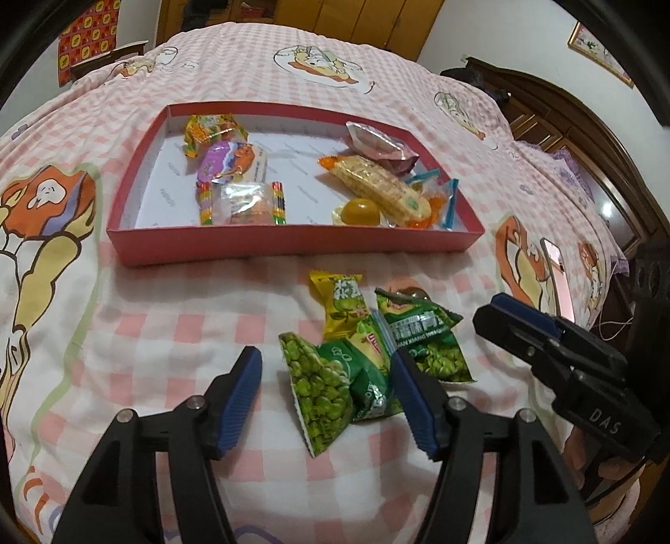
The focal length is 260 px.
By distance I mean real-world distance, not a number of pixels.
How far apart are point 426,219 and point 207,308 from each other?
0.567ft

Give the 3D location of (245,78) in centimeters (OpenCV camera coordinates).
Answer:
(-13.7, -36.1, 32.0)

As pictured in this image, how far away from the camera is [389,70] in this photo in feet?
2.021

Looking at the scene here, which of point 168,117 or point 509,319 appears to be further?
point 168,117

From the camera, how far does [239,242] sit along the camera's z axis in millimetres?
133

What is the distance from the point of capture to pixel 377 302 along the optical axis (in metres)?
0.151

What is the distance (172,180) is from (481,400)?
27.3 cm

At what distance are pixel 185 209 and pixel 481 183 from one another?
1.204 feet

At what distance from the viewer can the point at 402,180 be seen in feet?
0.704

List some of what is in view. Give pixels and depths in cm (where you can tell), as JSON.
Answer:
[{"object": "green pea packet", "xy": [322, 389], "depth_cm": 10.1}, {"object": "yellow packet", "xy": [341, 301], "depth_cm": 13.6}, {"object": "red tray", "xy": [292, 247], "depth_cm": 15.1}, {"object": "phone", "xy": [555, 275]}, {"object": "dark wooden headboard", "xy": [586, 125]}]

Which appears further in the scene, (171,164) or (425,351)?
(171,164)

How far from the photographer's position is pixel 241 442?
0.315ft

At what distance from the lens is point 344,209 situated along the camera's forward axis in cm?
17.8

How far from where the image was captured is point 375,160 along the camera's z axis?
0.209 meters

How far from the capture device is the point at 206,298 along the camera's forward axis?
131 mm

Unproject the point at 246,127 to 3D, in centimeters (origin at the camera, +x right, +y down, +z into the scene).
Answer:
(-8.0, -16.3, 21.7)

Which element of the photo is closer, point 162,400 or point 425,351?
point 162,400

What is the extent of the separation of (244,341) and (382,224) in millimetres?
130
